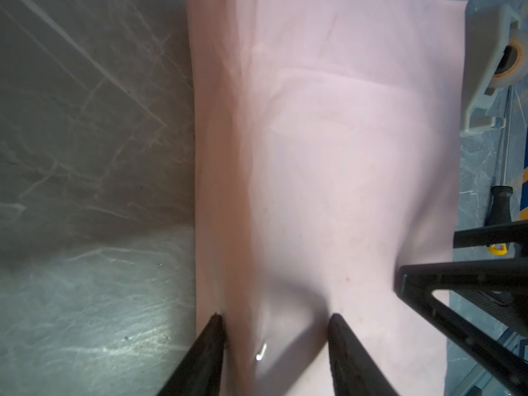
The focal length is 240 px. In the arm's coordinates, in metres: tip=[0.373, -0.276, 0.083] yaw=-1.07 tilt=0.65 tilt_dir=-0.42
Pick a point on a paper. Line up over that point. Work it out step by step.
Paper: pixel (329, 72)
Spot straight below the gripper: (275, 330)
Error right in the image ≈ 0.011 m
Error up in the image ≈ 0.090 m
Image right, in the arm's axes = (cos(yaw), sin(yaw)) = (cos(-1.07), sin(-1.07)) = (0.480, -0.877)
Image up, in the arm's axes = (-sin(yaw), cos(yaw)) = (0.877, 0.480)
Move = error right · image right + error up · image up = 0.011 · (0.480, -0.877) + 0.090 · (0.877, 0.480) = (0.084, 0.034) m
New position = tip + move = (0.373, -0.276) + (0.084, 0.034) = (0.457, -0.242) m
Length of the move = √(0.084² + 0.034²) = 0.091 m
Lined up before the move (within 0.02 m)? 0.091 ≥ 0.02, so no
